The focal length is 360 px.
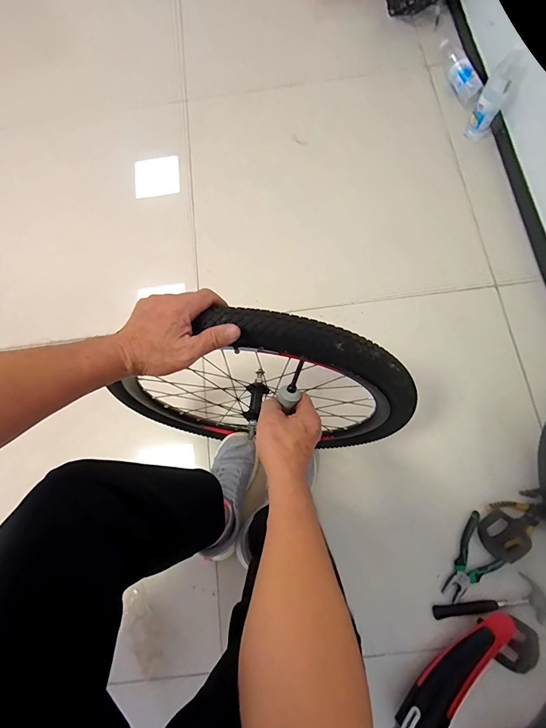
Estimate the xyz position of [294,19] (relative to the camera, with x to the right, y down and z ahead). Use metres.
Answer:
(0.081, -1.270, 1.314)

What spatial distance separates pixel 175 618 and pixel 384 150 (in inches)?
51.25

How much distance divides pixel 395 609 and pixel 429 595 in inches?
3.08

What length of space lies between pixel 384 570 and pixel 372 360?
23.88 inches

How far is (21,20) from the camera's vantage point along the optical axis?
1.52 m

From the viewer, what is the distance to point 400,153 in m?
1.01

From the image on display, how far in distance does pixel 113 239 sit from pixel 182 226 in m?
0.29

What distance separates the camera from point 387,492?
871 mm

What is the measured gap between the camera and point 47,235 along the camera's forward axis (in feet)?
4.08

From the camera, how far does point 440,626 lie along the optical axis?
0.73 m

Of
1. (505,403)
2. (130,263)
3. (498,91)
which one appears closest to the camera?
(505,403)

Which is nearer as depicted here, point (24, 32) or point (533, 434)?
point (533, 434)

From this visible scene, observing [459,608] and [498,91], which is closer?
[459,608]

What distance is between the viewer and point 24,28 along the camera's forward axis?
59.84 inches

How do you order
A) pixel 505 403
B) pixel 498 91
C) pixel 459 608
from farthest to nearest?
pixel 498 91 > pixel 505 403 > pixel 459 608

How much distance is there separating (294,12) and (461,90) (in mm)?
713

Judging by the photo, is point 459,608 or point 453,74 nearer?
point 459,608

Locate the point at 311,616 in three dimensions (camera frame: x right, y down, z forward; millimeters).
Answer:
(31, 199, 282)

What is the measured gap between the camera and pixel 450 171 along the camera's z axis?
3.335 feet

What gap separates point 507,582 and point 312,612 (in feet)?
2.34

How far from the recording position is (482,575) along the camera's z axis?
75.4 centimetres

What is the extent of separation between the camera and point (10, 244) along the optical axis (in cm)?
119.3

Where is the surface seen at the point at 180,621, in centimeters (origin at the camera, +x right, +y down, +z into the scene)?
(-20.2, 55.8, 77.4)
